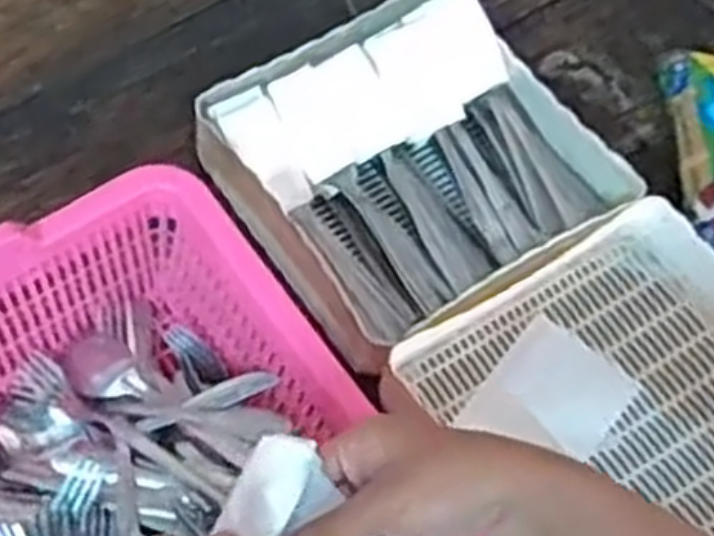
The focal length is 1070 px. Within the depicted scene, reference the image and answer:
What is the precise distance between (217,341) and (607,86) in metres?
0.36

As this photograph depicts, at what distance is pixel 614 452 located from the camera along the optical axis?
687 millimetres

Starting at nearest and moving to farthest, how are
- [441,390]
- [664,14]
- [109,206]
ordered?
[109,206], [441,390], [664,14]

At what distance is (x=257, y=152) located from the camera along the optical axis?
695 mm

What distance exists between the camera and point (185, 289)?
645 millimetres

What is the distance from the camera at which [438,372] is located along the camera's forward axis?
685 millimetres

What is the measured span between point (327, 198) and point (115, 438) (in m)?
0.22

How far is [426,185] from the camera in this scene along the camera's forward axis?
74.5 centimetres

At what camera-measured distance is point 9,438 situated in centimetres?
59.8

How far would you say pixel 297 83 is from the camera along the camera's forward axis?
0.71 meters

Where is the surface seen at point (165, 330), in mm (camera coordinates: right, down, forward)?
(-119, 39, 652)

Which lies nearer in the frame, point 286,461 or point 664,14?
point 286,461

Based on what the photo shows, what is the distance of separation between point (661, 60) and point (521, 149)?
0.14m

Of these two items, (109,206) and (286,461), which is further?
(109,206)

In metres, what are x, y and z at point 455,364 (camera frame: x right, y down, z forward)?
(0.059, 0.061, 0.693)

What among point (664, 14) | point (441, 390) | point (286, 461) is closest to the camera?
point (286, 461)

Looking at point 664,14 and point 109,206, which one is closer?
point 109,206

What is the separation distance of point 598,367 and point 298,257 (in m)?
0.20

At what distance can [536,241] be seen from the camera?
2.380ft

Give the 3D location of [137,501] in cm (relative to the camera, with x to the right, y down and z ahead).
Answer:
(-12.3, 13.1, 58.8)

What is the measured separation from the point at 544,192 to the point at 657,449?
0.18 metres

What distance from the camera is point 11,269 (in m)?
0.58

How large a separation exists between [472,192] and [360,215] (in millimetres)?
76
